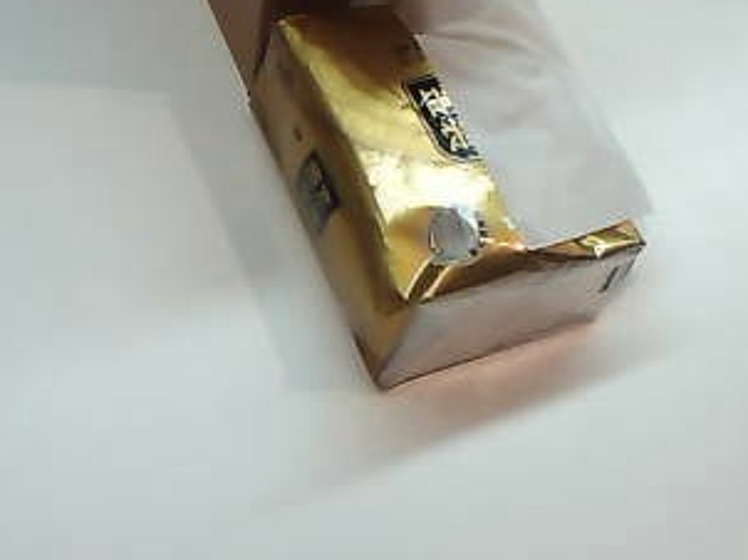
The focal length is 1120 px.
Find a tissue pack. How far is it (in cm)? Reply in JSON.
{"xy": [439, 278], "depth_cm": 37.6}
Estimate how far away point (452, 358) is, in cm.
41.7
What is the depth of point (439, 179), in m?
0.395
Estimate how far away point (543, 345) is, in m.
0.439
